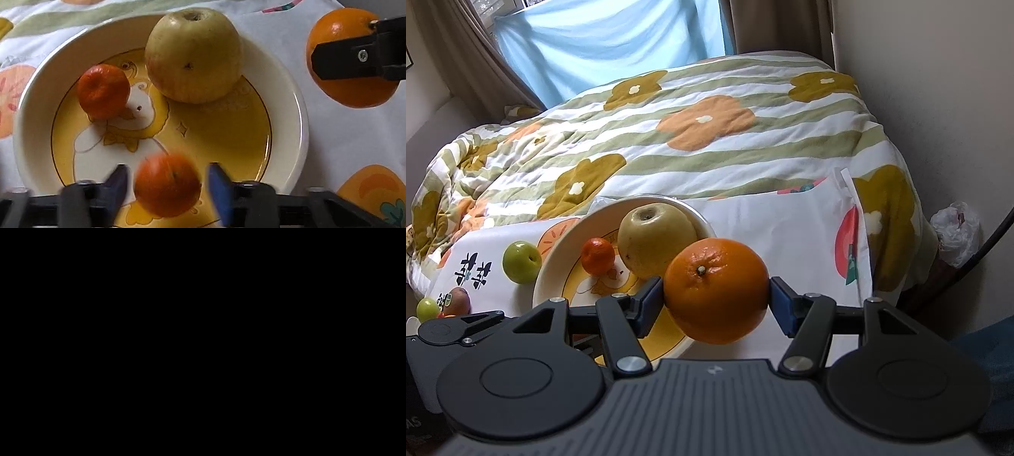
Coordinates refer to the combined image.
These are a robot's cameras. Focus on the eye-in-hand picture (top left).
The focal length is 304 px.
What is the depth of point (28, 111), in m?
0.199
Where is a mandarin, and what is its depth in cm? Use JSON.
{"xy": [168, 185], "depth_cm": 13.1}
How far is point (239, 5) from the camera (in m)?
0.621
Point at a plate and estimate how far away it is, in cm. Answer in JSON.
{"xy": [290, 85], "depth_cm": 20.9}
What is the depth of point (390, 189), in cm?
18.8
